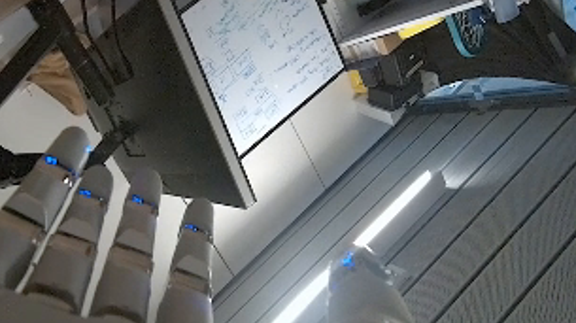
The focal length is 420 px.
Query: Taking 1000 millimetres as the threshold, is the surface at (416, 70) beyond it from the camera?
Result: yes
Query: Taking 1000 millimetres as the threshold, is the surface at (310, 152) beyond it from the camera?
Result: yes
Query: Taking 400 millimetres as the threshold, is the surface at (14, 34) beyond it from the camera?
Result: yes
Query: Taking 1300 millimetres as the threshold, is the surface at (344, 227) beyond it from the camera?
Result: yes
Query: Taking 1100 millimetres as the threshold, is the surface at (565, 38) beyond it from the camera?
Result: yes
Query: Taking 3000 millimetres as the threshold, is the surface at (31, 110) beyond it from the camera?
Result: no
